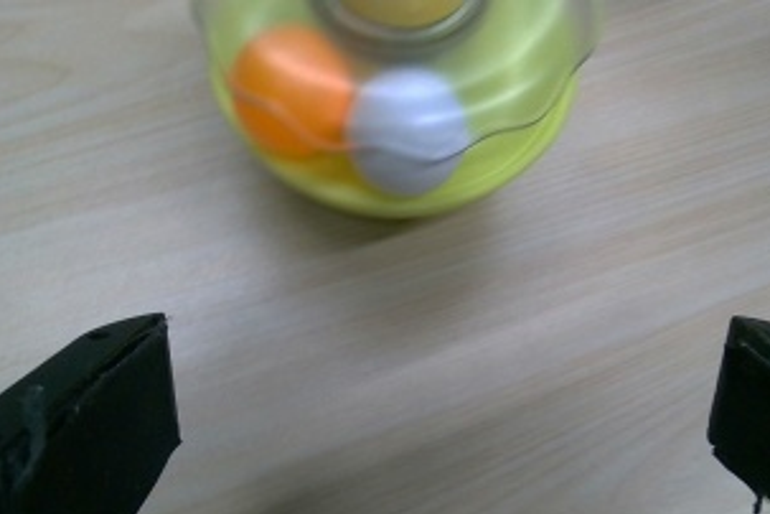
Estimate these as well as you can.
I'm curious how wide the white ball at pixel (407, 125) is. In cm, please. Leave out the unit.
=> 2.4
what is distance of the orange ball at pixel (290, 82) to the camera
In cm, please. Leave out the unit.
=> 10.6
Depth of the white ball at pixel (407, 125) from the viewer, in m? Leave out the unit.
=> 0.106
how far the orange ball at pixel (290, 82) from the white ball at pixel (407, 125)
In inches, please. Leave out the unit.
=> 0.9
